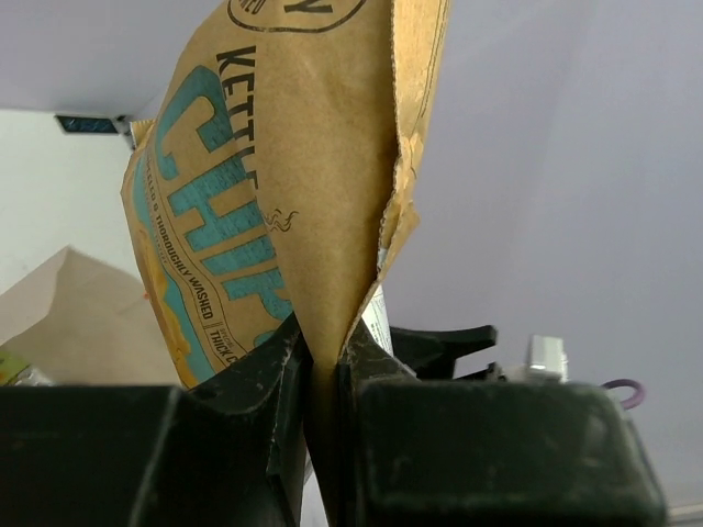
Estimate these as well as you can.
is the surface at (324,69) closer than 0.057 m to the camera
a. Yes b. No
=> b. No
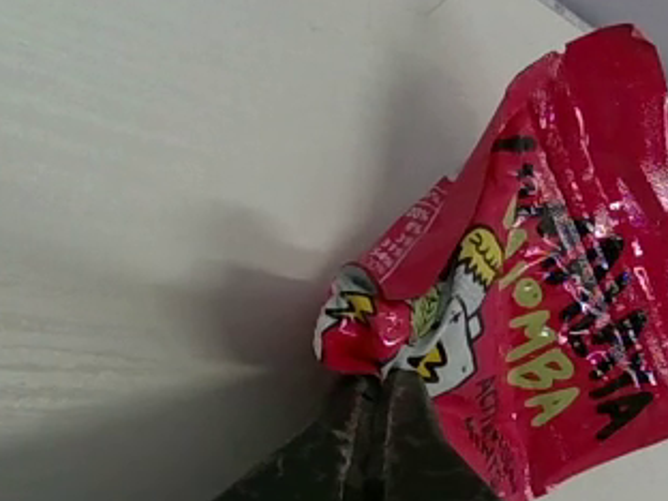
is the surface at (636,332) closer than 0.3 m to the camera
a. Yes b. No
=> a. Yes
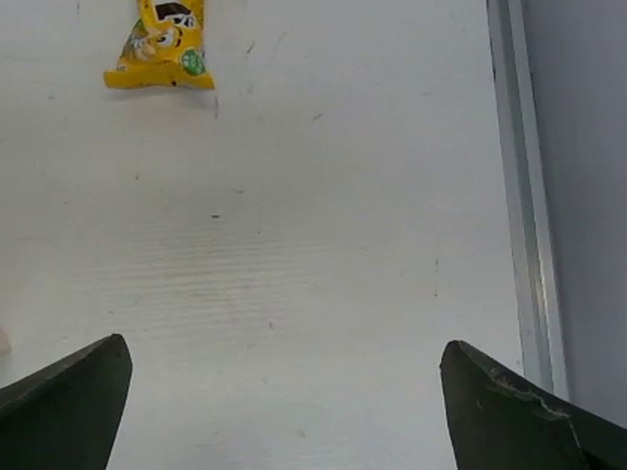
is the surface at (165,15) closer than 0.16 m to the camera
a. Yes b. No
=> b. No
